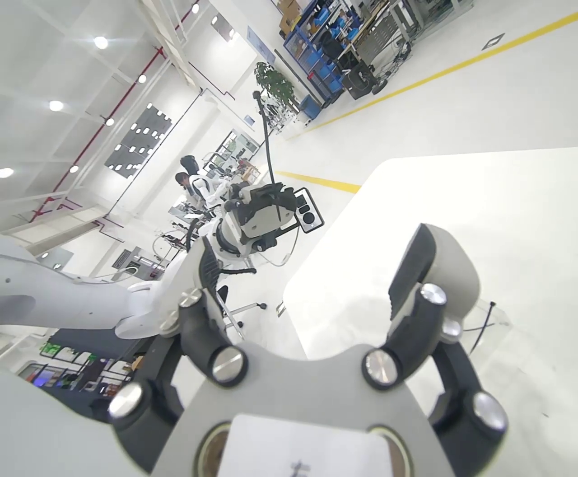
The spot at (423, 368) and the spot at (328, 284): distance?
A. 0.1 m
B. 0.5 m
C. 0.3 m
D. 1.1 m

C. 0.3 m

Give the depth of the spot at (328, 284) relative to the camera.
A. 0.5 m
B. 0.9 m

A. 0.5 m

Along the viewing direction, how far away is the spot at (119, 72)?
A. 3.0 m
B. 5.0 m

B. 5.0 m

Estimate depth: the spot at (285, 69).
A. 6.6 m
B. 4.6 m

B. 4.6 m

